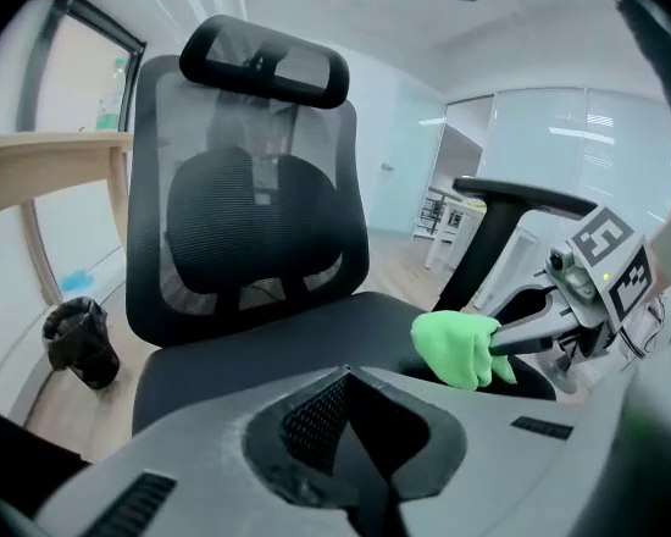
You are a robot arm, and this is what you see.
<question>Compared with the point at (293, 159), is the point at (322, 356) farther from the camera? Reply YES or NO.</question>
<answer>NO.</answer>
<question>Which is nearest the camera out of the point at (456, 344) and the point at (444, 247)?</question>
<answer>point at (456, 344)</answer>
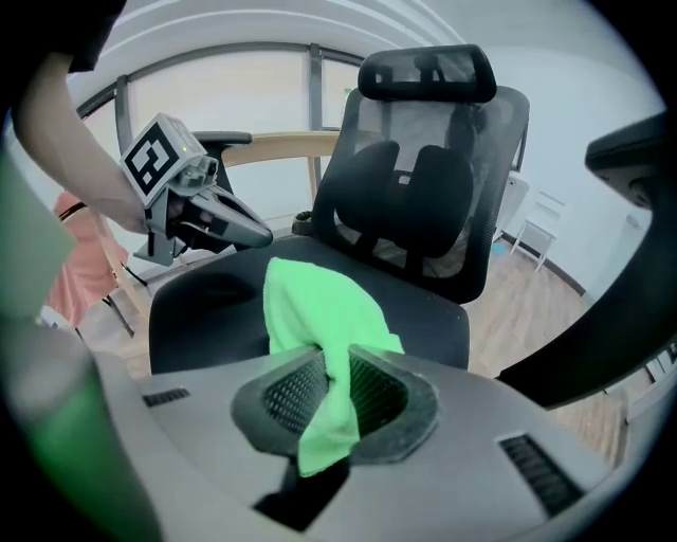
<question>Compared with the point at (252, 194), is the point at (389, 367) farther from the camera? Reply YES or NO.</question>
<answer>NO.</answer>
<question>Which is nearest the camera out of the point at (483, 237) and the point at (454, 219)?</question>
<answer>point at (483, 237)</answer>
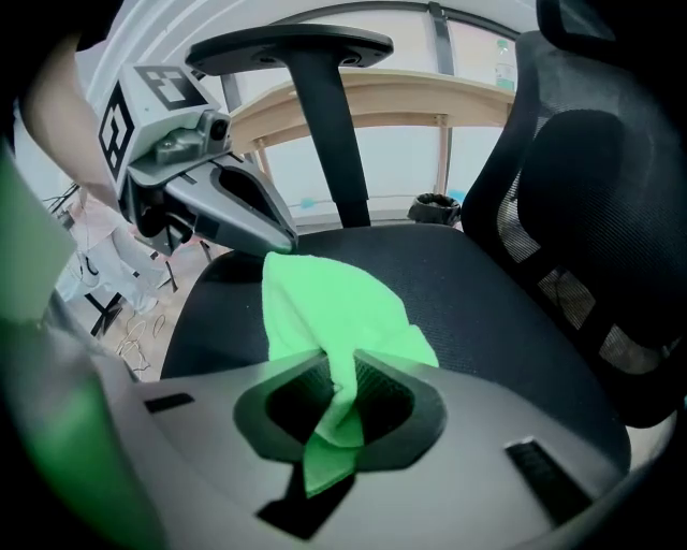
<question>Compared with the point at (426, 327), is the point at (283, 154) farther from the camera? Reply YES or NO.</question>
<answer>YES.</answer>
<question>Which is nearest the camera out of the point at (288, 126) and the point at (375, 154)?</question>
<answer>point at (288, 126)</answer>
